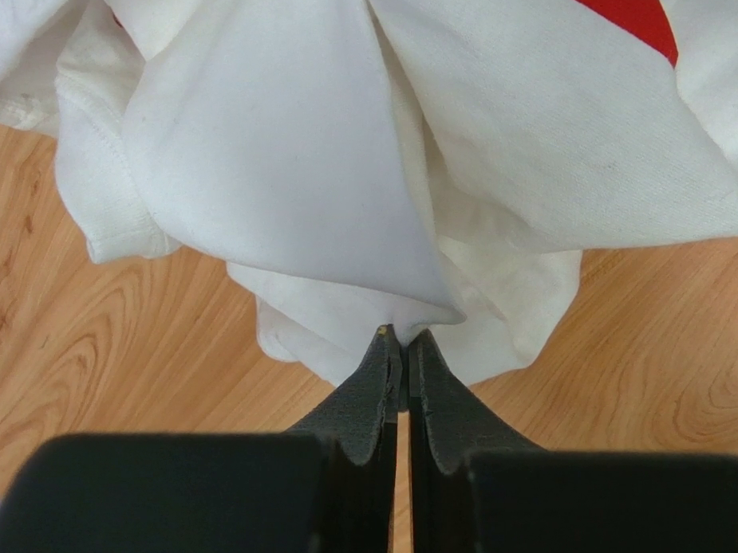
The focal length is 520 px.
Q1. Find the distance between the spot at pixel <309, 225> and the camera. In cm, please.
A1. Its depth is about 13.5 cm.

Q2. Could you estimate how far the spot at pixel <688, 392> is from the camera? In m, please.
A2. The depth is 0.180 m.

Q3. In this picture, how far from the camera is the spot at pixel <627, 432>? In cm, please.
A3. Roughly 19.1 cm.

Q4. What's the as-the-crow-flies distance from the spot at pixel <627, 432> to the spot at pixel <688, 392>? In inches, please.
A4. Best guess: 1.1 in.

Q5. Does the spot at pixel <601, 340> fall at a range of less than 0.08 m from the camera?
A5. no

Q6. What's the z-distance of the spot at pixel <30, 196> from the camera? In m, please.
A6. Approximately 0.280 m.

